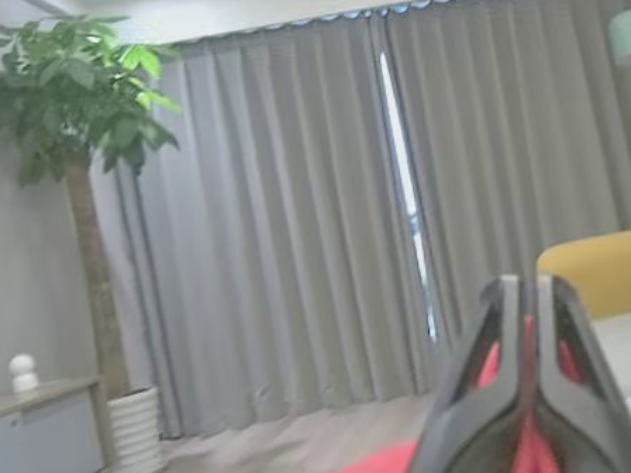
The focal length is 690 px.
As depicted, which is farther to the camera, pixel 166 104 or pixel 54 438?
pixel 166 104

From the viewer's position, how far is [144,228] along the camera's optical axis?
3.947 metres

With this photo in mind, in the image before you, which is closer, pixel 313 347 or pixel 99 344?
pixel 99 344

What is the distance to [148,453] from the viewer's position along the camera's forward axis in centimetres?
312.7

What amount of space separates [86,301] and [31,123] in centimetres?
85.7

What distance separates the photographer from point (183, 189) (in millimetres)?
3911

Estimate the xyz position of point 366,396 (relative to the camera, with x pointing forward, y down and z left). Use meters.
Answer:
(3.653, 0.831, -0.266)

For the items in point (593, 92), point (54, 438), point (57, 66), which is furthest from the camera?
point (593, 92)

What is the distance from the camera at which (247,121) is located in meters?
3.845

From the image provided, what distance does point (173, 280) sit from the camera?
3.899 meters

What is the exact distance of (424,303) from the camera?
3.599m

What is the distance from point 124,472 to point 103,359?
0.472 metres

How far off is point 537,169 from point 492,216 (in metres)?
0.342

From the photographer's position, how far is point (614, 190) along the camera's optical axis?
335.9 centimetres

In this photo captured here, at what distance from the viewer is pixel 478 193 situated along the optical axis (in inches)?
139.07

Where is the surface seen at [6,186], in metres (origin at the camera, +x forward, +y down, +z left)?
(3.217, -0.201, 1.199)

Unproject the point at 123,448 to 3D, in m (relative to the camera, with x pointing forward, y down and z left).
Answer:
(3.074, 0.853, 0.741)

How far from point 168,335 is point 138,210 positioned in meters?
0.667

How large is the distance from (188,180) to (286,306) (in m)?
0.828

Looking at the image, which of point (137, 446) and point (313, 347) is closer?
point (137, 446)

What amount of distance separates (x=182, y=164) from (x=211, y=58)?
0.574m

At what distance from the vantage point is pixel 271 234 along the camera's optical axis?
12.452 feet

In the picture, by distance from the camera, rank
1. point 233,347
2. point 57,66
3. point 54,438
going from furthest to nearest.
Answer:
1. point 233,347
2. point 57,66
3. point 54,438
